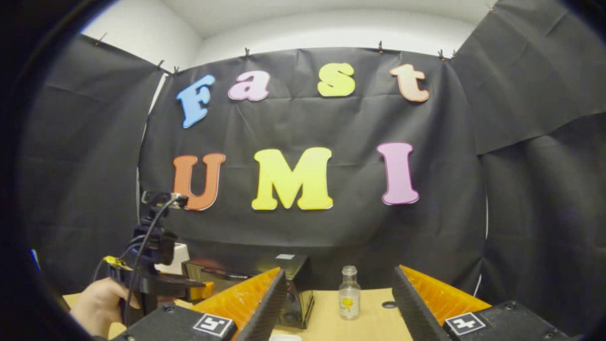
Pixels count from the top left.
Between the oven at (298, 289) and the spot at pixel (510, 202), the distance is 846 millimeters.
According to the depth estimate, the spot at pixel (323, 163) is 917 millimeters from the camera.
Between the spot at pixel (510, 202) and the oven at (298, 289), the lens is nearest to the oven at (298, 289).
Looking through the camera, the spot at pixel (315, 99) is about 988 millimeters away.
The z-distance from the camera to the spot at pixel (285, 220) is 878 millimeters.
